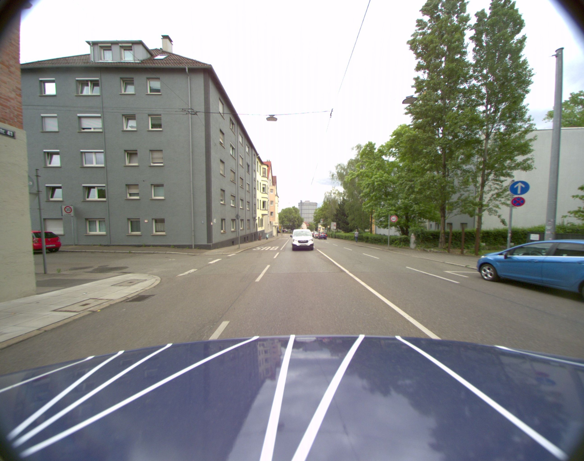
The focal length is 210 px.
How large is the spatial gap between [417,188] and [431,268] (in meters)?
9.06

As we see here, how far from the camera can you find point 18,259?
4.83 meters

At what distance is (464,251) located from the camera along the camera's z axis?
15.2 metres

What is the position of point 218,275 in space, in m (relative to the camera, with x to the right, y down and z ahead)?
(-2.97, 1.71, 8.19)

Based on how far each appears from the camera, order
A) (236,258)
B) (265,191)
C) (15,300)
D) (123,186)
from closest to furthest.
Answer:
(15,300) → (236,258) → (123,186) → (265,191)

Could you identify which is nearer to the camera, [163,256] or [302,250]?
[163,256]

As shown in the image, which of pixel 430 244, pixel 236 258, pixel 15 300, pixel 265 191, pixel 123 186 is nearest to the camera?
pixel 15 300

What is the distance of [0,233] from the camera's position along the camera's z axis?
4.55 meters

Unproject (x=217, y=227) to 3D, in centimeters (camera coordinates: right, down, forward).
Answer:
(-637, -46, 1714)

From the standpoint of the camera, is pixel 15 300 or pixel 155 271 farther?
pixel 155 271

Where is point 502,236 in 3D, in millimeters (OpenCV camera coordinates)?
(18689, 335, 18322)

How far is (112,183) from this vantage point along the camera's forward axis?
1583cm

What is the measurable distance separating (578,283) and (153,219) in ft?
68.2

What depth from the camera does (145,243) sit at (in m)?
16.1

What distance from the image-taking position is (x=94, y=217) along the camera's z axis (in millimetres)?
16017

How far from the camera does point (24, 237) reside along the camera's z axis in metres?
4.92

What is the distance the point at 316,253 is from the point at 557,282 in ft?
37.7

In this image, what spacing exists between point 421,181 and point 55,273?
22.0 meters

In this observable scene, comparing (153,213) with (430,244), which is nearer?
(153,213)

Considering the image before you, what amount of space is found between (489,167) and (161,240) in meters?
24.6

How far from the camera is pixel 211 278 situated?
782 centimetres

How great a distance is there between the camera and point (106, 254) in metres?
14.1

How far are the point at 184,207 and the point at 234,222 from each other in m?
7.31
